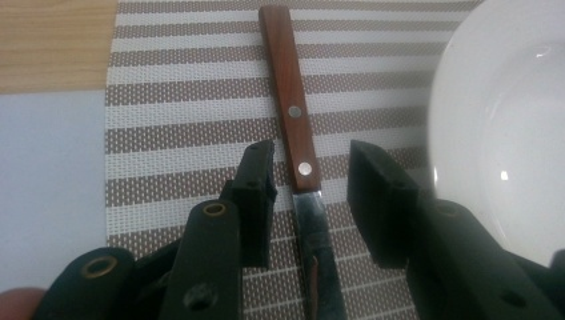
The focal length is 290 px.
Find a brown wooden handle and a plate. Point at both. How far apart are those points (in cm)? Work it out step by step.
Brown wooden handle: at (275, 23), depth ≈ 15.3 cm
Plate: at (497, 119), depth ≈ 14.7 cm
Offset across the image ≈ 12.6 cm
Depth offset = 15.3 - 14.7 = 0.6 cm
Straight-line distance = sqrt(offset across the image^2 + depth offset^2) = sqrt(12.6^2 + 0.6^2) = 12.6 cm
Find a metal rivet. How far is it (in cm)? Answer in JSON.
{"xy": [304, 168], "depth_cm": 13.2}
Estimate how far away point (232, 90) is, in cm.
14.5
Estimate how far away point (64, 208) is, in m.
0.117
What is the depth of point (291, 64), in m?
0.146
